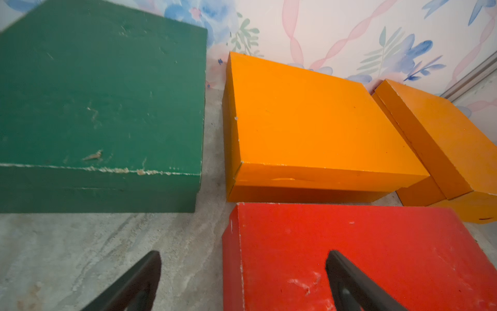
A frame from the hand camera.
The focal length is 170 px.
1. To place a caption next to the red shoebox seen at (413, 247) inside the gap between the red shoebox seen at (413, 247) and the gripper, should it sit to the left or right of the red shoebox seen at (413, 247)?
left
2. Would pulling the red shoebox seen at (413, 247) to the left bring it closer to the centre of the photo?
yes
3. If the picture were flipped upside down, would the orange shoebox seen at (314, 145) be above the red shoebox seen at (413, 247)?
no
